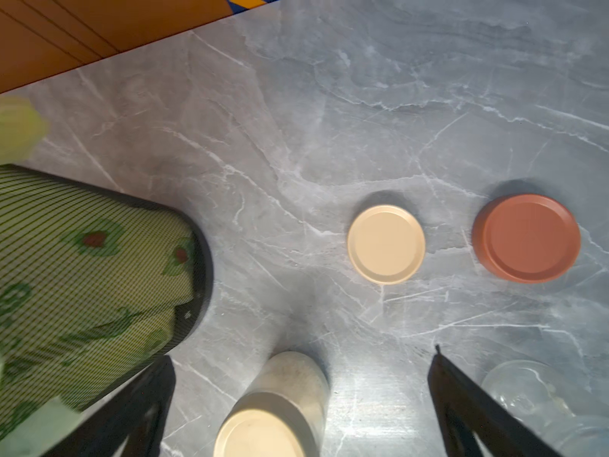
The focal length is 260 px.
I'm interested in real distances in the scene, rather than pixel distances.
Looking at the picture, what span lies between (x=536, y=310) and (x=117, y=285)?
1.285 feet

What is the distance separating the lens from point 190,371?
0.341m

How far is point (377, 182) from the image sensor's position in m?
0.300

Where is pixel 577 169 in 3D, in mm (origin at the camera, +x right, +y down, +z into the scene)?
(273, -55, 258)

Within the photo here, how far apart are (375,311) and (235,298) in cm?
17.4

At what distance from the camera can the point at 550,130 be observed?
264 millimetres

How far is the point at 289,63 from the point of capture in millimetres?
328

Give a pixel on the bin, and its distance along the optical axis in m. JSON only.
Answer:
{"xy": [62, 277], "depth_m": 0.169}

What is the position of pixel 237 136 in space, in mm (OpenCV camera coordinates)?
(-90, -115, 339)

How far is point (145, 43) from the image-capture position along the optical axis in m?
0.398

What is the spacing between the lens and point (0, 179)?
162 mm

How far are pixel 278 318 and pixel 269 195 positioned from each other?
14.3cm

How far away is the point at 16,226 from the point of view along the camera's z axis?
15.4cm

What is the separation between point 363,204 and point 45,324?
0.284 metres

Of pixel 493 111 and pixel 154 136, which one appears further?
pixel 154 136

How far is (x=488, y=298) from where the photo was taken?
10.67 inches

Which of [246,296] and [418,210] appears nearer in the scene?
[418,210]

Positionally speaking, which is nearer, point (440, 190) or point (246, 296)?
point (440, 190)
